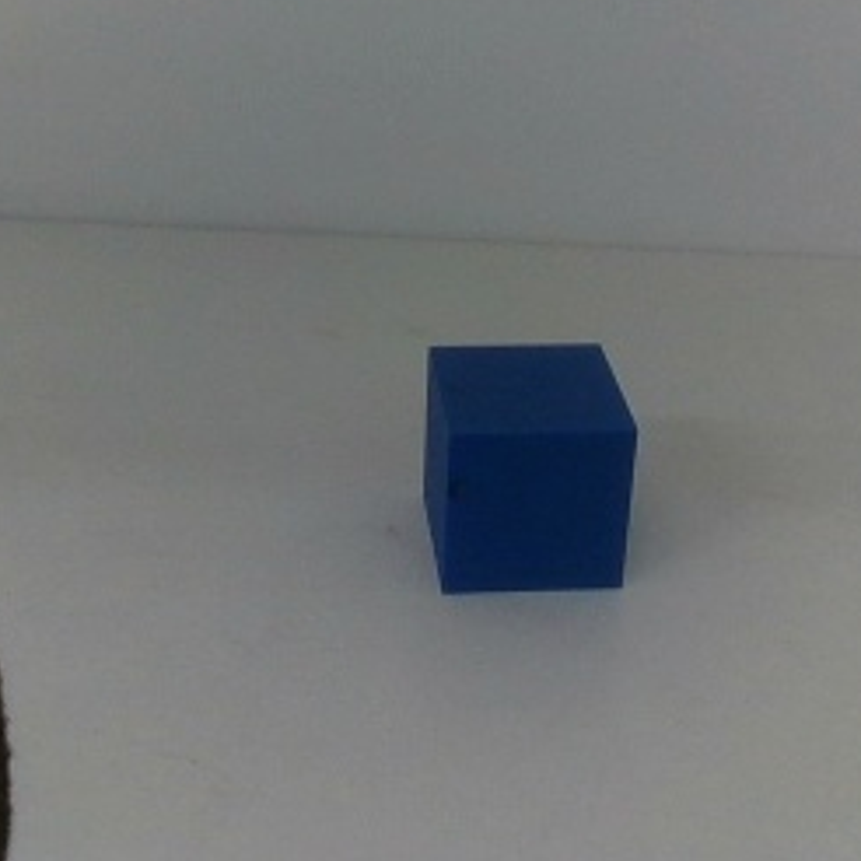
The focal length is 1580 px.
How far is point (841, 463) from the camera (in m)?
0.50
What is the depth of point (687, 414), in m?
0.53
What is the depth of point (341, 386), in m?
0.54
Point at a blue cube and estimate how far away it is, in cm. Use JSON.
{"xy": [530, 467], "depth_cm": 41.4}
